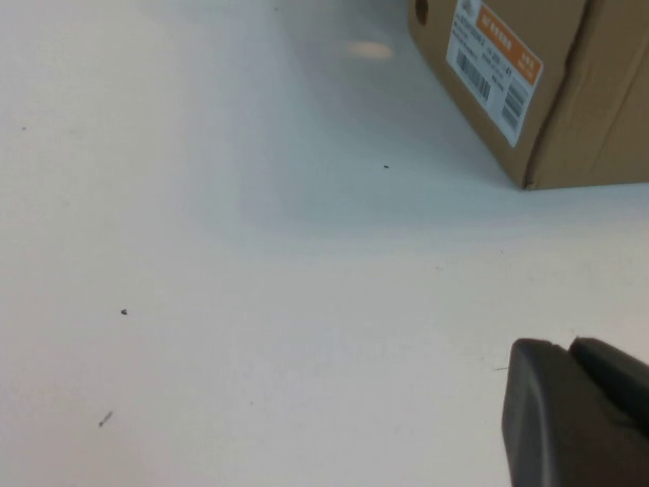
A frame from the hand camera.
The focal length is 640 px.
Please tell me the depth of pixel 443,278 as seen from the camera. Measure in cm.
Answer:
32.0 centimetres
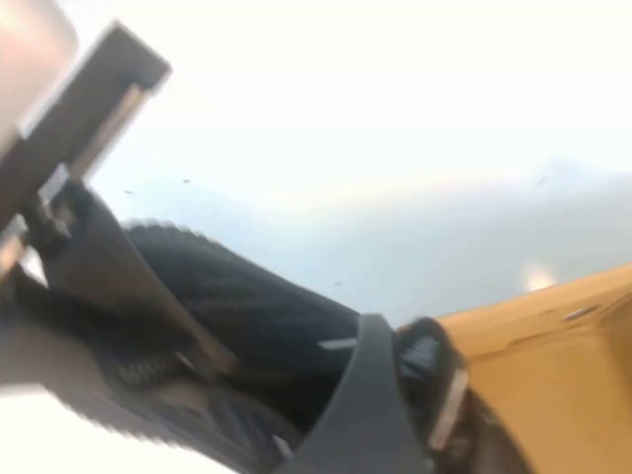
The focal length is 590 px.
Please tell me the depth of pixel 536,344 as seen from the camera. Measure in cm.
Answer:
50.2 centimetres
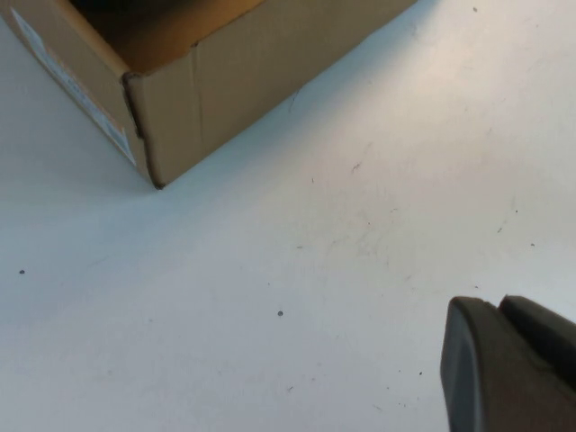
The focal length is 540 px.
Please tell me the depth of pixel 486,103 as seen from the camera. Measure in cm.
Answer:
43.8 centimetres
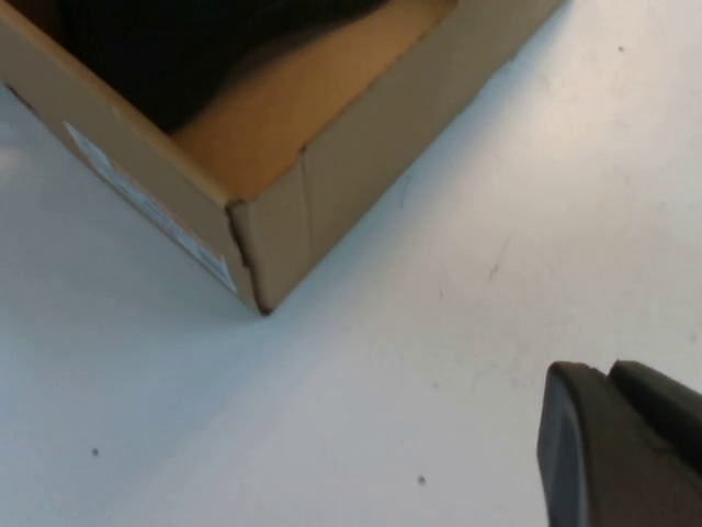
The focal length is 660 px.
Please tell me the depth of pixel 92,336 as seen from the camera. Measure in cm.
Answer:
37.8 centimetres
